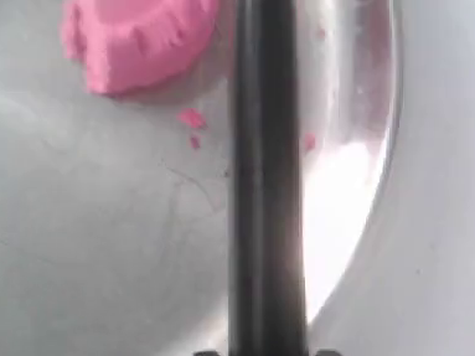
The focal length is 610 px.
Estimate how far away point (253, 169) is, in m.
0.111
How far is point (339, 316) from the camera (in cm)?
20.3
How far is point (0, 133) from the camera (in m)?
0.181
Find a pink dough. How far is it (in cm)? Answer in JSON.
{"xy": [132, 42], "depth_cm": 16.9}
